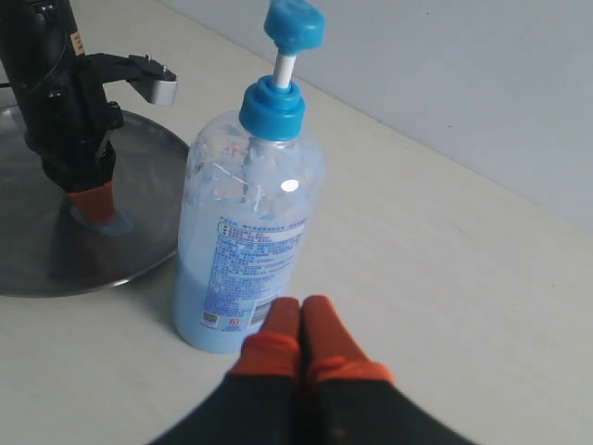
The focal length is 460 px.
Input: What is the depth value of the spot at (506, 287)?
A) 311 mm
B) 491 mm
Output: B
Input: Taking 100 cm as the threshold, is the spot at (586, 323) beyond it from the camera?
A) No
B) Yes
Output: A
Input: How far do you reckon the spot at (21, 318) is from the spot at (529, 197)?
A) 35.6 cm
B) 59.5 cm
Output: B
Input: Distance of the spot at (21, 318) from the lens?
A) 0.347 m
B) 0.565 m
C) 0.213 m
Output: A
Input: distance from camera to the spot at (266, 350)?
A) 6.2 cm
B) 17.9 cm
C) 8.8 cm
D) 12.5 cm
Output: C
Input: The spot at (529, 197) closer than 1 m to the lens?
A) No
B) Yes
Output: B
